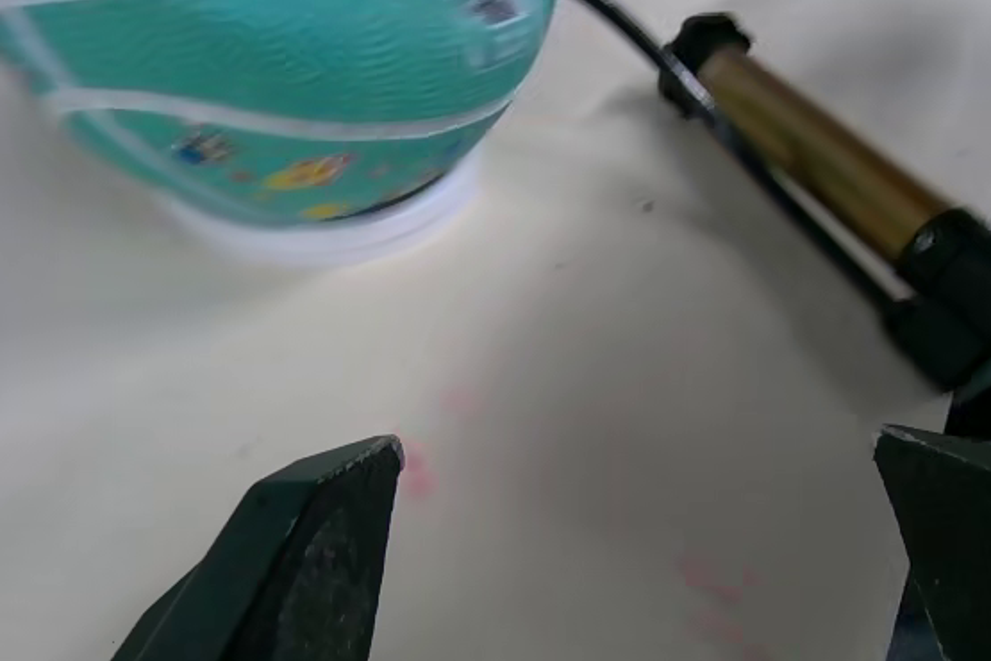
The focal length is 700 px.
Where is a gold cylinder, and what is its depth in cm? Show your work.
Position in the image: (859, 184)
Opposite edges: (795, 179), (837, 122)
Size in pixels = √((837 - 795)² + (179 - 122)²) = 71 px
Real size ≈ 2.5 cm
Depth = focal length × real size / size in pixels = 700 × 2.5 / 71 = 24.6 cm
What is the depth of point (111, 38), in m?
0.134
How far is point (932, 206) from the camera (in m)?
0.219
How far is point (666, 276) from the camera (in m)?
0.237
